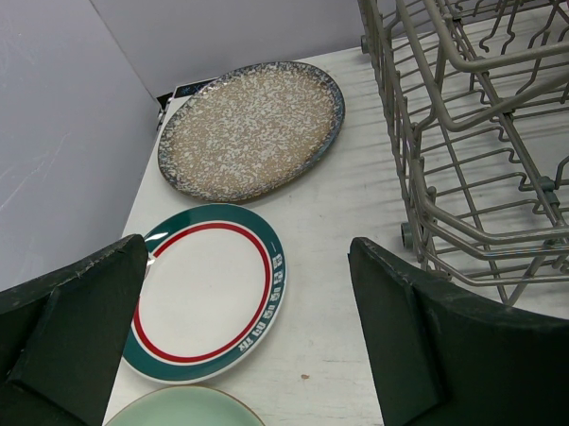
If the pale green plate at (177, 406) were pushed a little toward the right edge of the frame, would it get farther from the centre?
no

Which way should the pale green plate at (177, 406) slide to reach the farther side edge of the photo, right or left?
right

